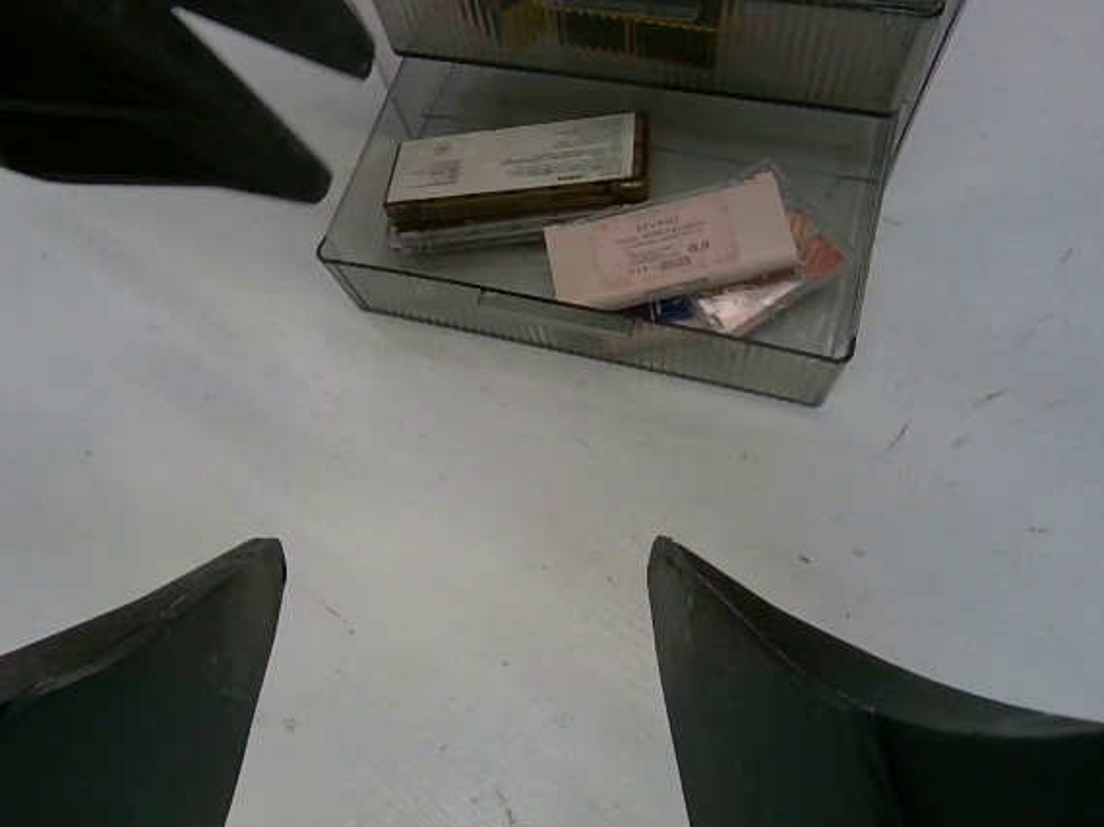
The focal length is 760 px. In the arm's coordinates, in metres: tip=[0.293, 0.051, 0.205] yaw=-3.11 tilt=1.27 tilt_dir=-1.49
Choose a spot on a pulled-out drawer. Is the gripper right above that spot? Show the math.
Pulled-out drawer: pixel (574, 320)
Spot straight below the gripper: (555, 676)
Offset right in the image ≈ 0.016 m
Offset up in the image ≈ 0.148 m
Image right, in the arm's axes = (cos(yaw), sin(yaw)) = (cos(-3.11), sin(-3.11)) = (-1.000, -0.032)
Image up, in the arm's axes = (-sin(yaw), cos(yaw)) = (0.032, -1.000)
Move = offset right × image right + offset up × image up = 0.016 × (-1.000, -0.032) + 0.148 × (0.032, -1.000) = (-0.011, -0.149) m
Goal = tip + move = (0.293, 0.051) + (-0.011, -0.149) = (0.282, -0.098) m
Length of the move = √((-0.011)² + (-0.149)²) = 0.149 m
Lined up (within 0.02 m)? 0.149 ≥ 0.02, so no
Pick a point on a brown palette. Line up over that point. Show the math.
Brown palette: pixel (516, 165)
Spot straight below the gripper: (555, 676)
Offset right in the image ≈ -0.009 m
Offset up in the image ≈ 0.234 m
Image right, in the arm's axes = (cos(yaw), sin(yaw)) = (cos(-3.11), sin(-3.11)) = (-1.000, -0.032)
Image up, in the arm's axes = (-sin(yaw), cos(yaw)) = (0.032, -1.000)
Move = offset right × image right + offset up × image up = -0.009 × (-1.000, -0.032) + 0.234 × (0.032, -1.000) = (0.016, -0.234) m
Goal = tip + move = (0.293, 0.051) + (0.016, -0.234) = (0.309, -0.183) m
Length of the move = √(0.016² + (-0.234)²) = 0.235 m
Lined up already (within 0.02 m)? 0.235 ≥ 0.02, so no
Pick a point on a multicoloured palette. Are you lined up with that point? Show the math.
Multicoloured palette: pixel (764, 301)
Spot straight below the gripper: (555, 676)
Offset right in the image ≈ 0.099 m
Offset up in the image ≈ 0.154 m
Image right, in the arm's axes = (cos(yaw), sin(yaw)) = (cos(-3.11), sin(-3.11)) = (-1.000, -0.032)
Image up, in the arm's axes = (-sin(yaw), cos(yaw)) = (0.032, -1.000)
Move = offset right × image right + offset up × image up = 0.099 × (-1.000, -0.032) + 0.154 × (0.032, -1.000) = (-0.094, -0.157) m
Goal = tip + move = (0.293, 0.051) + (-0.094, -0.157) = (0.199, -0.106) m
Length of the move = √((-0.094)² + (-0.157)²) = 0.183 m
Lined up (within 0.02 m)? 0.183 ≥ 0.02, so no
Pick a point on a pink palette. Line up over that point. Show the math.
Pink palette: pixel (671, 237)
Spot straight below the gripper: (555, 676)
Offset right in the image ≈ 0.060 m
Offset up in the image ≈ 0.182 m
Image right, in the arm's axes = (cos(yaw), sin(yaw)) = (cos(-3.11), sin(-3.11)) = (-1.000, -0.032)
Image up, in the arm's axes = (-sin(yaw), cos(yaw)) = (0.032, -1.000)
Move = offset right × image right + offset up × image up = 0.060 × (-1.000, -0.032) + 0.182 × (0.032, -1.000) = (-0.054, -0.184) m
Goal = tip + move = (0.293, 0.051) + (-0.054, -0.184) = (0.239, -0.133) m
Length of the move = √((-0.054)² + (-0.184)²) = 0.192 m
Lined up already (within 0.02 m)? 0.192 ≥ 0.02, so no
